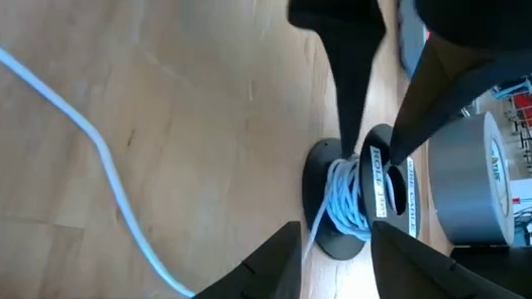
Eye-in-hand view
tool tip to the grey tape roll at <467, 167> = 23.6 centimetres
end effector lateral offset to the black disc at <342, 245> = right by 0.9 centimetres
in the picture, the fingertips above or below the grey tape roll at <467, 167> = below
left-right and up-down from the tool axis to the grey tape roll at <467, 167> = right by 13.8 centimetres, down by 3.8 centimetres
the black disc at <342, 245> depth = 18.1 centimetres
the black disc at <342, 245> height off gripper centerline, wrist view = down by 4.2 centimetres
